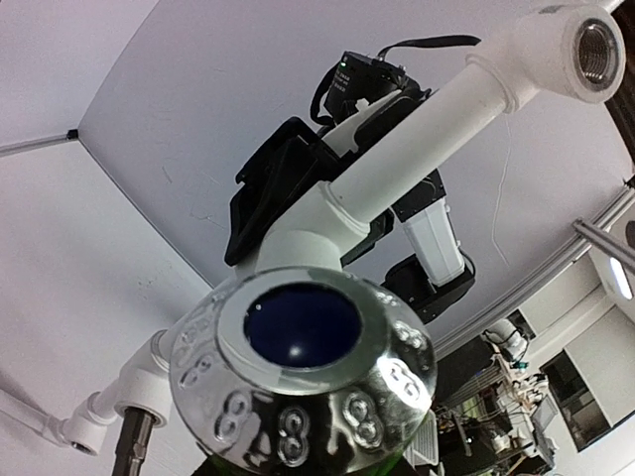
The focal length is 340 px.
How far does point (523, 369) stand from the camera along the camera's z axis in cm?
250.2

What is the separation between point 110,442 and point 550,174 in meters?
0.925

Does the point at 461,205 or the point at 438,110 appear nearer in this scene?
the point at 438,110

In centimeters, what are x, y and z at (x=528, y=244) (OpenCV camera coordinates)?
(48.4, 2.8, 63.8)

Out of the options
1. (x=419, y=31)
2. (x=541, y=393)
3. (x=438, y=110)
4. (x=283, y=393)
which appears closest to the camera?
(x=283, y=393)

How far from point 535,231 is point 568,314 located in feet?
13.844

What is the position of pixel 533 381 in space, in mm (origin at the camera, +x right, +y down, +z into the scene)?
(1866, 1243, 2194)

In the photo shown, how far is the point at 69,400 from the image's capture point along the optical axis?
35.9cm

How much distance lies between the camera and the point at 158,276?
66.6 centimetres

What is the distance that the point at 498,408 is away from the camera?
2490mm

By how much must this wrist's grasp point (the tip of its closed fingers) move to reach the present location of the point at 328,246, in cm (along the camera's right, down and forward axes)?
(0.9, -4.5, 6.6)

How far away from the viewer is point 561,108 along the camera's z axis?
528 millimetres

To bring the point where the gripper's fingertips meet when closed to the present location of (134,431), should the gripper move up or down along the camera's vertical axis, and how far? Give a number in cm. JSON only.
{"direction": "down", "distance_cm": 8.2}

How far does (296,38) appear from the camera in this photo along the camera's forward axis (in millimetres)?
589

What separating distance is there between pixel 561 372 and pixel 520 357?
2615 millimetres

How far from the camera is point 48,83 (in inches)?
20.42

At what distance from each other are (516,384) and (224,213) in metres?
2.705

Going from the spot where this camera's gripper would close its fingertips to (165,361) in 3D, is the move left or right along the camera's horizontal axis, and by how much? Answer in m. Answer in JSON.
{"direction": "left", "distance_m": 0.099}

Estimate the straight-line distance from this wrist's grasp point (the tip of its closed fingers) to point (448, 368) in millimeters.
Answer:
1701

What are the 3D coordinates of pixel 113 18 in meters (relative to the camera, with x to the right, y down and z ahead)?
(-0.414, -0.453, 0.536)

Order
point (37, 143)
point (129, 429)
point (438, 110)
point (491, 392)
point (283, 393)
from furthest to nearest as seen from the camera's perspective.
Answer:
point (491, 392) → point (37, 143) → point (129, 429) → point (438, 110) → point (283, 393)

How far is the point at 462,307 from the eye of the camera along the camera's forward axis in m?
0.712

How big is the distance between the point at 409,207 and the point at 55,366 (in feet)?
1.724

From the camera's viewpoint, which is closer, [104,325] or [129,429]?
[129,429]

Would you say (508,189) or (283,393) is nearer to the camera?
(283,393)

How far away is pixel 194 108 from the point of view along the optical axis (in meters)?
0.669

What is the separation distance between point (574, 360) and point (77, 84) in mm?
5032
